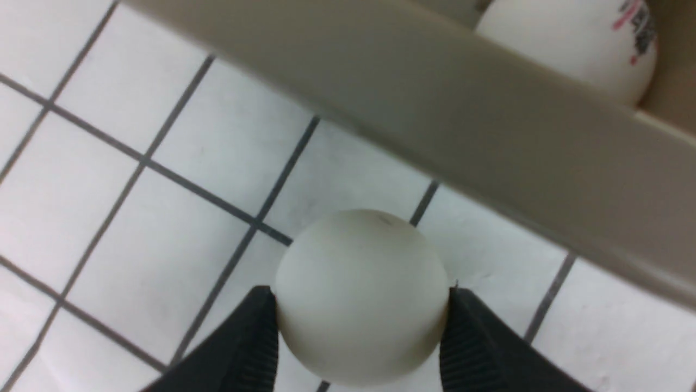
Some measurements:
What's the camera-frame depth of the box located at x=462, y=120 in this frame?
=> 4.7 cm
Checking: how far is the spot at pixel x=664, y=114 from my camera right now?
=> 9.6 cm
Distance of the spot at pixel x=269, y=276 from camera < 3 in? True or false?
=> false
